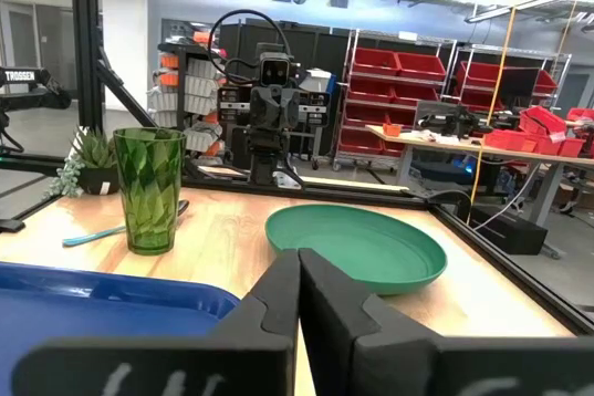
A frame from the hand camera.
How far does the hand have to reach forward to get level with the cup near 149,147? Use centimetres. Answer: Around 32.2 cm.
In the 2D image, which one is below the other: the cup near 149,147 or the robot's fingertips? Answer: The robot's fingertips.
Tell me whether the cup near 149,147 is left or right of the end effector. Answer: Left.
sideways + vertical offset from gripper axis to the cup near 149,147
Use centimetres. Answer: 14.2 cm to the left and 3.4 cm down.
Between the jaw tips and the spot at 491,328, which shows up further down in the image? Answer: The spot at 491,328.
